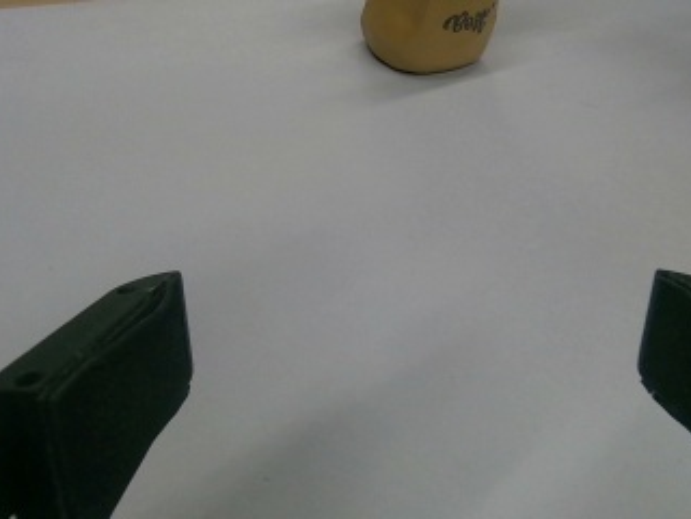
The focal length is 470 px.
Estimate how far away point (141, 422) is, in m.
0.07
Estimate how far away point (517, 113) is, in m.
0.28
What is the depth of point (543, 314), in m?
0.18
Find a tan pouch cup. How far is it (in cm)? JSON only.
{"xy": [426, 35], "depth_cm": 27.3}
